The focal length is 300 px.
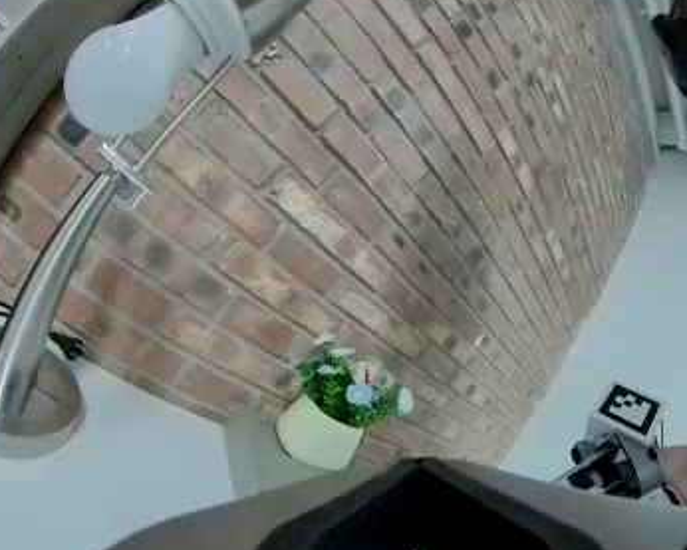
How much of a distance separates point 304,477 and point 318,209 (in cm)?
37.8

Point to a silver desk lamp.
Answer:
(161, 30)

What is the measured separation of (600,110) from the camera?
71.6 centimetres

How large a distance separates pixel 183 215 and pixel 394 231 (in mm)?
316

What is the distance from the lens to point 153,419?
352 millimetres

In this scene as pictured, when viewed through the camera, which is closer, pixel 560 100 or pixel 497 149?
pixel 497 149

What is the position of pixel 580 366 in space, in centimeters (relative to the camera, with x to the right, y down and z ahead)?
(85.7, 32.3, 83.8)

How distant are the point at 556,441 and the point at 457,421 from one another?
18.12 inches

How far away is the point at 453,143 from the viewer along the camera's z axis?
52.3 cm

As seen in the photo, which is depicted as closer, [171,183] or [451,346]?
[171,183]

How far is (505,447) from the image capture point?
829 mm

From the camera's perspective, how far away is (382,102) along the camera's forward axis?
1.499 ft

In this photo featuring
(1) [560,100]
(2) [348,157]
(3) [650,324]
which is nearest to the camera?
(2) [348,157]

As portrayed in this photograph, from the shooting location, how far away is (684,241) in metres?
0.756

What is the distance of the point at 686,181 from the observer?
2.830 ft

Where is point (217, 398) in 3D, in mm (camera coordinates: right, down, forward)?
(-200, 182, 438)

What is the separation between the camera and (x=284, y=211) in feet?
1.434

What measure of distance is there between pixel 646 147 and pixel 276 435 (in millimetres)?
1818
